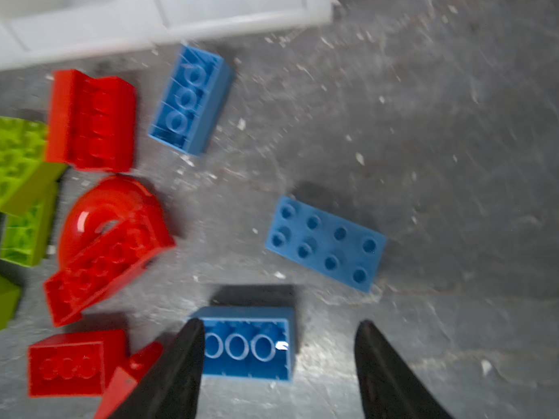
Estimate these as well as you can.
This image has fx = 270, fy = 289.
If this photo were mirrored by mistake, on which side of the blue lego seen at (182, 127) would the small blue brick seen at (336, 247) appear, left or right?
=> left
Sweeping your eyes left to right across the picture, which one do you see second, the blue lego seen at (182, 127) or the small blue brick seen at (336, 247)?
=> the small blue brick
